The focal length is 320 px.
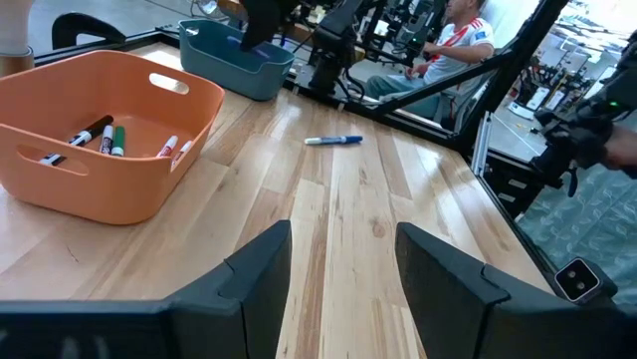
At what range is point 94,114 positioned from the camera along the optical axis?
0.36 metres

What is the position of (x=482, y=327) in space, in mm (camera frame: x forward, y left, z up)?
(62, -31, -28)

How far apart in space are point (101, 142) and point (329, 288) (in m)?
0.28

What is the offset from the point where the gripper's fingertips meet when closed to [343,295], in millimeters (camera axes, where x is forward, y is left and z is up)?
(188, -11, -85)

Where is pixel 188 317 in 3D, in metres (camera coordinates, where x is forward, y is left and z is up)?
(0.036, 0.015, -0.015)

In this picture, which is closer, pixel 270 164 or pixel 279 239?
pixel 279 239

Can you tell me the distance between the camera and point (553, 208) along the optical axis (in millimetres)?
1244

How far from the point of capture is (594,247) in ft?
3.60

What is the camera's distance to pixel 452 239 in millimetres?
442

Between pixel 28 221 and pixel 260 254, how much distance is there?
10.73 inches

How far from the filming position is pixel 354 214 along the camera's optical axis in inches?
16.15

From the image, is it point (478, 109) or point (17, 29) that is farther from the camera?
point (478, 109)

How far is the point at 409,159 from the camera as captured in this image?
2.058ft

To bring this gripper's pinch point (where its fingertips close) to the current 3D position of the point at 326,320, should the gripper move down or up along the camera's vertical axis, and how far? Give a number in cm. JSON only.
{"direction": "down", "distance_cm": 9.6}

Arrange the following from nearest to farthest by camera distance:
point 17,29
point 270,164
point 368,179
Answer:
point 17,29, point 270,164, point 368,179

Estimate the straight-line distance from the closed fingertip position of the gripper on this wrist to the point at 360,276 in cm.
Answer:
23.1

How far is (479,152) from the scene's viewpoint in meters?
0.71

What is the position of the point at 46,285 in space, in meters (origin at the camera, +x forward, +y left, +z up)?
(0.215, 0.185, -0.069)

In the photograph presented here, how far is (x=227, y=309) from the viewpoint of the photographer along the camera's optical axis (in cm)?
4.9

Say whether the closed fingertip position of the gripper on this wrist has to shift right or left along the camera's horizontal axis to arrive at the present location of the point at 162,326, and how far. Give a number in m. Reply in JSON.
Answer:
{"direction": "left", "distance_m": 0.027}

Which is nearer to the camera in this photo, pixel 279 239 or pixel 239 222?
pixel 279 239

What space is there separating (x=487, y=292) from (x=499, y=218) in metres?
0.56

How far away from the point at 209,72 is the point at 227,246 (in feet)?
1.33

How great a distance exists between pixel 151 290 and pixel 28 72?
0.692ft

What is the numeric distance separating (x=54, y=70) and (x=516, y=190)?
93.8 centimetres

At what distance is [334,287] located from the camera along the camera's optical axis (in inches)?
11.89

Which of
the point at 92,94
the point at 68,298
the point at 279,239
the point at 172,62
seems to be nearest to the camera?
the point at 279,239
